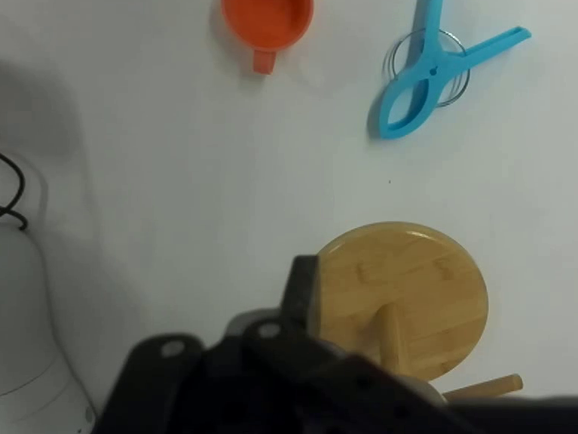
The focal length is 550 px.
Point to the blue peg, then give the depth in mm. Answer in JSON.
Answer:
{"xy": [434, 72], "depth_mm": 376}

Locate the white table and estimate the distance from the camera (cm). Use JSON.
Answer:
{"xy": [576, 171], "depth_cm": 40.4}

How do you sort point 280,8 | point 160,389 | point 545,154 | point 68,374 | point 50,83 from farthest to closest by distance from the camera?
point 68,374 → point 50,83 → point 545,154 → point 280,8 → point 160,389

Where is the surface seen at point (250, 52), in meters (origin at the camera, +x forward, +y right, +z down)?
(0.403, -0.027, -0.119)

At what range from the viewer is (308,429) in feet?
0.320

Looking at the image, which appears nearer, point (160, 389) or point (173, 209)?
point (160, 389)

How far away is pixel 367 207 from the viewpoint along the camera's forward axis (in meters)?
0.440

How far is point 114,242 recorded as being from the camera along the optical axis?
1.600 ft

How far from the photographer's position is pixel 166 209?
466 millimetres

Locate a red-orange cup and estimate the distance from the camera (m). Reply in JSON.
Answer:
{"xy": [266, 1], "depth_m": 0.368}

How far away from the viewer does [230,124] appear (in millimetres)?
428

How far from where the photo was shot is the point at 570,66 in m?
0.372

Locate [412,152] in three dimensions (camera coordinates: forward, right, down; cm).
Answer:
(41.6, 9.5, -4.9)

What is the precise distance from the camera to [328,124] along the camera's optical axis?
1.366 feet

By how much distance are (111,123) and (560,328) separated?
16.13 inches

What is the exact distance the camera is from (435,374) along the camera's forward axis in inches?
19.00

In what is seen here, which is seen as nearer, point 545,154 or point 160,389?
point 160,389

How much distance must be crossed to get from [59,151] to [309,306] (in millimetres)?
385

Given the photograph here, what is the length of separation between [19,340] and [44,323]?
2.8 cm

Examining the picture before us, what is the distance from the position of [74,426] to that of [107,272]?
0.447ft
